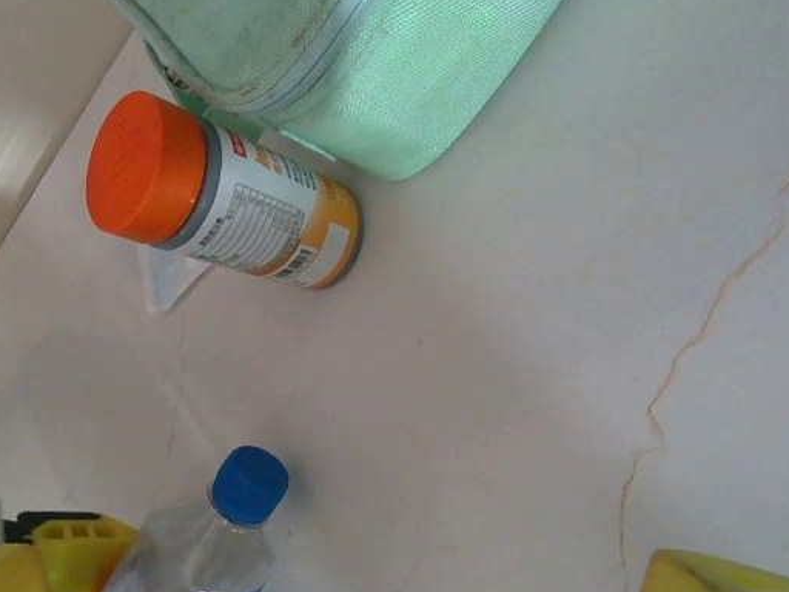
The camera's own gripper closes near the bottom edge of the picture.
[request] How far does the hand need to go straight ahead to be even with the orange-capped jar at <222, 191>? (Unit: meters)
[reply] 0.15 m
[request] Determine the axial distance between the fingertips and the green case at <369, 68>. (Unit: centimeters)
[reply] 15 cm
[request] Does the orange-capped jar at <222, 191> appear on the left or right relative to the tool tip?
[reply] left
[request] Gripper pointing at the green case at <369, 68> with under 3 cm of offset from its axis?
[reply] no
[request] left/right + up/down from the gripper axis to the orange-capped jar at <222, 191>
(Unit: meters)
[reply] left: 0.04 m; up: 0.03 m
